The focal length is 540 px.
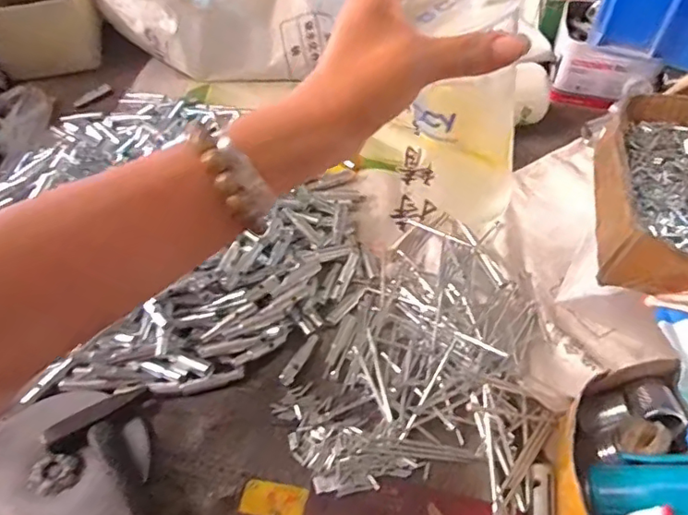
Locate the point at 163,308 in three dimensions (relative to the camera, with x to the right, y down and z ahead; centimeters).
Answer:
(-14.8, 4.2, 44.2)

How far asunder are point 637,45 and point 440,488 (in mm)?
484

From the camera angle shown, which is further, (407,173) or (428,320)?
(407,173)

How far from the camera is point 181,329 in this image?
1.479ft

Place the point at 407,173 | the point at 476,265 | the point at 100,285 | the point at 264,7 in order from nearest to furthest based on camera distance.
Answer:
the point at 100,285
the point at 476,265
the point at 407,173
the point at 264,7

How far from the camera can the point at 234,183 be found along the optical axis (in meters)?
0.288

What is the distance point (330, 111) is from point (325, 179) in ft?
1.007

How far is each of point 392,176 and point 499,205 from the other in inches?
7.03

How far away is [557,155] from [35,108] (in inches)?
24.97

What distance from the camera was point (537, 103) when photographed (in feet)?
2.037

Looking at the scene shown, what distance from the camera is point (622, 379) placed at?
34.8 cm

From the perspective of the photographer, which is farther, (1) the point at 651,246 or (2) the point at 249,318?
(2) the point at 249,318

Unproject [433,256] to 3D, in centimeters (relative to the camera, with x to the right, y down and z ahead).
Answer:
(8.8, -0.1, 53.2)

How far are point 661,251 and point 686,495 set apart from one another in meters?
0.148

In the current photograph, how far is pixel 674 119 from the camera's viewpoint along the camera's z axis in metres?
0.443

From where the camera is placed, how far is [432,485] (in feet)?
1.273

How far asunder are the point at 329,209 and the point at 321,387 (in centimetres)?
20.2

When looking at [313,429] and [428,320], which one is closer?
[313,429]

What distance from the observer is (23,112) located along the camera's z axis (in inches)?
26.55

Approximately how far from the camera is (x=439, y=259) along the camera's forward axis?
52.5cm

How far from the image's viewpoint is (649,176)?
425mm

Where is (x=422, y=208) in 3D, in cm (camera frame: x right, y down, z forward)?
(8.3, -5.2, 57.6)

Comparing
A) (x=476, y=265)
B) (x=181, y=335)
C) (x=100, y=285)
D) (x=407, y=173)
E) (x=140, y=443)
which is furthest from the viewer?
(x=407, y=173)
